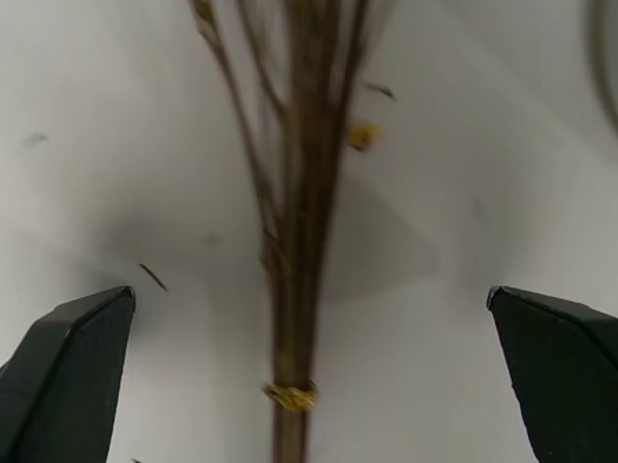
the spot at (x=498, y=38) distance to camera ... 110 millimetres
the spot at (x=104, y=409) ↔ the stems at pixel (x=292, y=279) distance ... 42 millimetres
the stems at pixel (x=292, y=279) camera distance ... 105 millimetres
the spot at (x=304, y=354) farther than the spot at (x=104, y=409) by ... 26 millimetres
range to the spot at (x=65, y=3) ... 92 millimetres
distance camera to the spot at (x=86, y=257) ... 100 millimetres
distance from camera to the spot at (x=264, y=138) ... 101 millimetres
